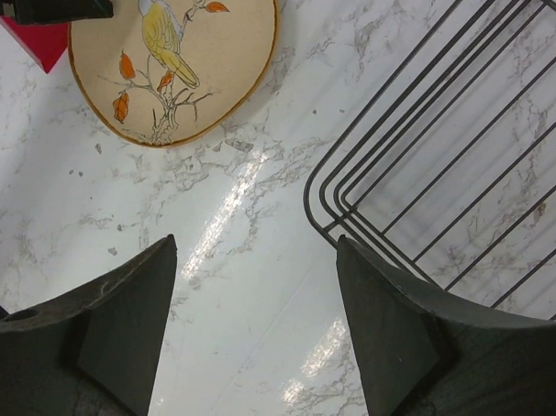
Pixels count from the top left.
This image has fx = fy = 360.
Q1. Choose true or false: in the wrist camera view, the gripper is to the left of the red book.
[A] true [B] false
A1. B

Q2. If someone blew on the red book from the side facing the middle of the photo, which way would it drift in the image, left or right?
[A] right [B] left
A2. B

